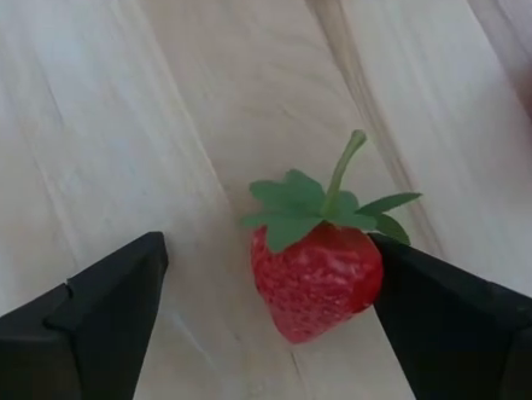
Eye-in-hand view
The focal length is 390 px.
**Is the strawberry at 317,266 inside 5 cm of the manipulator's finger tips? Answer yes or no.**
yes

